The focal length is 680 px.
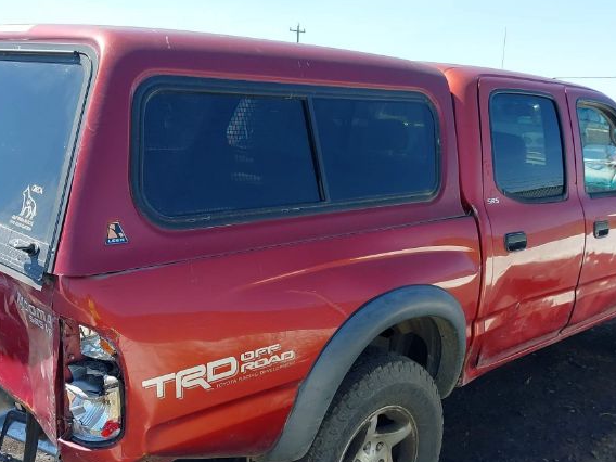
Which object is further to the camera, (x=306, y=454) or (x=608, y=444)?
(x=608, y=444)

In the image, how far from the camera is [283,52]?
247 cm

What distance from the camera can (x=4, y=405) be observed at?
2.30m

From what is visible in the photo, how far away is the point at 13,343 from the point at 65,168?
59 centimetres

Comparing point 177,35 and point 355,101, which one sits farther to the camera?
point 355,101

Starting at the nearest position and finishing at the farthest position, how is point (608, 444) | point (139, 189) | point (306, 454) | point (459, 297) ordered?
point (139, 189)
point (306, 454)
point (459, 297)
point (608, 444)

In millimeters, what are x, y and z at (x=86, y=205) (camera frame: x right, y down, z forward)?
(-617, -71, 1896)

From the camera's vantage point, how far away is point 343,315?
7.95 feet

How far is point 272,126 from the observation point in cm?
242

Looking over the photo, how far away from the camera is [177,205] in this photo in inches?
82.2

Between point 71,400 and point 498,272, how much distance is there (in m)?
2.03

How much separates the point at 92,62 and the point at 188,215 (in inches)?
21.1

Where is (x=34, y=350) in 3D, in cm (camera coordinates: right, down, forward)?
(-82, 36, 202)

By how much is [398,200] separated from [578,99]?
172cm

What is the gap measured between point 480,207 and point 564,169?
88cm

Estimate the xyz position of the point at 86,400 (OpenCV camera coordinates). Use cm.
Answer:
(-62, 48, 190)

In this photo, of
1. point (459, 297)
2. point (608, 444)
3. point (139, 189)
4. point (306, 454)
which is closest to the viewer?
point (139, 189)

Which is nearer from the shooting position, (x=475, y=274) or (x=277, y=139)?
(x=277, y=139)

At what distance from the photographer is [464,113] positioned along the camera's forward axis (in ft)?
10.4

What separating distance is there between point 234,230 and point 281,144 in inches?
16.6

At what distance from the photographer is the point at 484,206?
3.16 meters

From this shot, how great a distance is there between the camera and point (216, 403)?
82.9 inches

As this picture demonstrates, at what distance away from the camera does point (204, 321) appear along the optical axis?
2024mm
